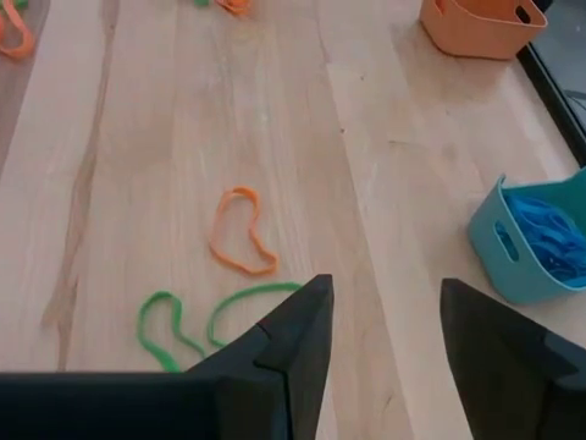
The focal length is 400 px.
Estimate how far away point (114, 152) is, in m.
0.27
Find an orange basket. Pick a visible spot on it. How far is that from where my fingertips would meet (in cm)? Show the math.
Where the fingertips would meet: at (392, 288), depth ≈ 10.9 cm
Orange basket: at (476, 28), depth ≈ 46.2 cm
Forward = object depth - fingertip depth = 46.2 - 10.9 = 35.3 cm
Right of the fingertips ≈ 13.4 cm
Down from the fingertips ≈ -24.4 cm
Straight-line distance = sqrt(forward^2 + right^2 + down^2) = sqrt(35.3^2 + 13.4^2 + (-24.4)^2) = 45.0 cm
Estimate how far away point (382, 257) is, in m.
0.30
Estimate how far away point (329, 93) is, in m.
0.38
